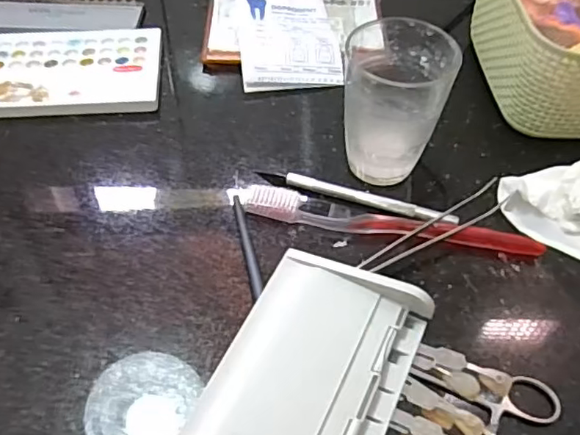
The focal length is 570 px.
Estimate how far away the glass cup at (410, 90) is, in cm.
37.7
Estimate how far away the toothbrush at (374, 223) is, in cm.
36.6
